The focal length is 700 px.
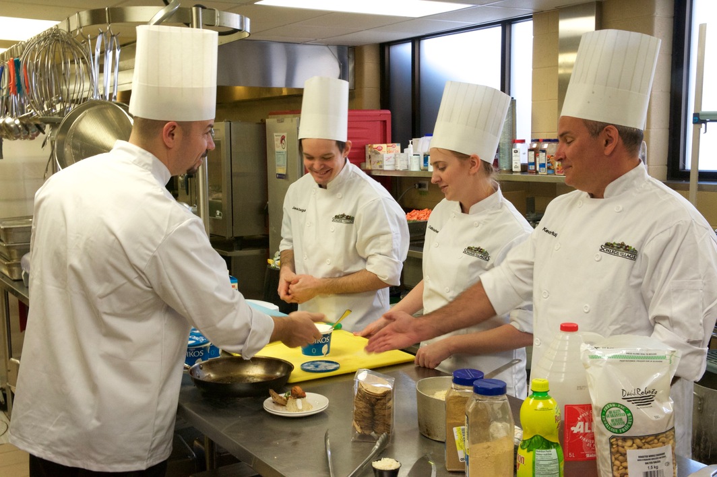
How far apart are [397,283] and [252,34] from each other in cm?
301

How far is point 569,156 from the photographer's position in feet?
6.00

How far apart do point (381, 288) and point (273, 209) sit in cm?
302

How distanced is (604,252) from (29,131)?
3.01 meters

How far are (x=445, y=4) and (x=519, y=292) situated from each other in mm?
2447

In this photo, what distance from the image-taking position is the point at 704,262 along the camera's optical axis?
1.61m

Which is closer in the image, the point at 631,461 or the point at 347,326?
the point at 631,461

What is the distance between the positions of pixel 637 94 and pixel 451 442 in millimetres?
1087

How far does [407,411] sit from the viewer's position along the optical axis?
1710 mm

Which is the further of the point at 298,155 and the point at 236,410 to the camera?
the point at 298,155

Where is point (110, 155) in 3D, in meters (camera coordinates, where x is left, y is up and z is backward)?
(0.62, 0.21, -1.75)

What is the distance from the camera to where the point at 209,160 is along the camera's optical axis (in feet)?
19.6

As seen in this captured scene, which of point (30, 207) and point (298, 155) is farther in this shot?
point (30, 207)

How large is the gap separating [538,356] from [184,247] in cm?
101

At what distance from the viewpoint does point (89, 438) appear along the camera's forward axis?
5.38 feet

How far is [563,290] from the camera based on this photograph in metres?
1.86

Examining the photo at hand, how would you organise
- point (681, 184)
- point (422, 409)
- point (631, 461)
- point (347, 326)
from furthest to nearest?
point (681, 184) → point (347, 326) → point (422, 409) → point (631, 461)

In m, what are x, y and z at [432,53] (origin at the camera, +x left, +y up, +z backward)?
(-0.58, 1.45, -5.48)

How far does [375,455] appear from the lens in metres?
1.44

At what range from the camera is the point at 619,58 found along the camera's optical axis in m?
1.89

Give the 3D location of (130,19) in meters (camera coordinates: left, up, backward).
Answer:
(0.76, 0.72, -2.32)

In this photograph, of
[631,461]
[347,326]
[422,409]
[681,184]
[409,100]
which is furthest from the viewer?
[409,100]

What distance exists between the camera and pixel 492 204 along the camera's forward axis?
230 centimetres
